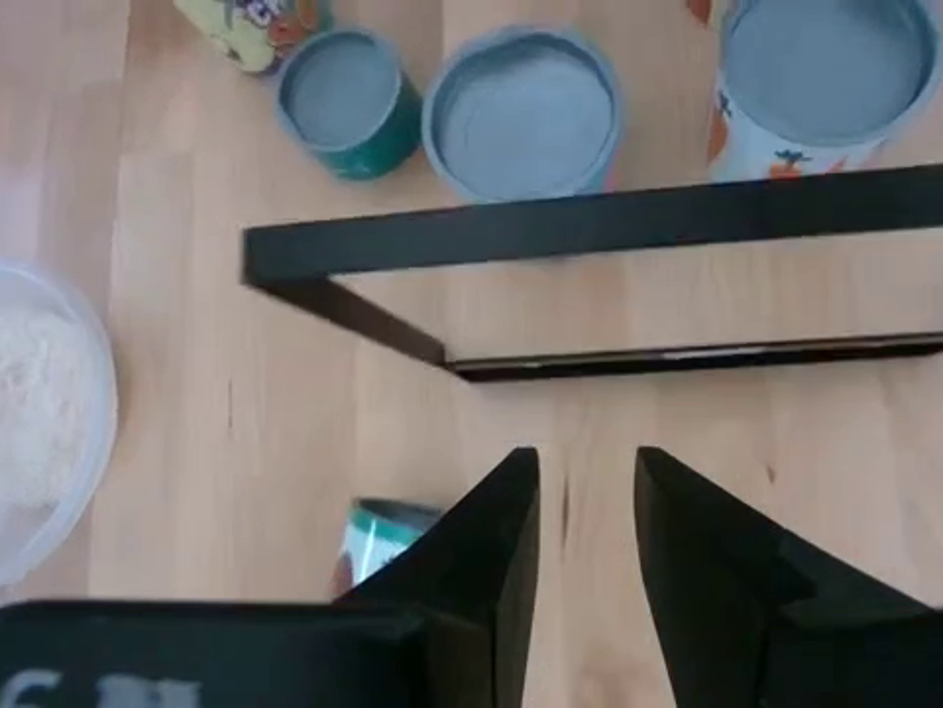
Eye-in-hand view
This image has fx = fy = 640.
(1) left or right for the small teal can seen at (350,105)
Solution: left
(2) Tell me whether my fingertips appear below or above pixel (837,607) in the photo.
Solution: above
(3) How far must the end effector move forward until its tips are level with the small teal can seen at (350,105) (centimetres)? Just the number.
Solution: 22.8
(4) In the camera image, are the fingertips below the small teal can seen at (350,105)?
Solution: yes
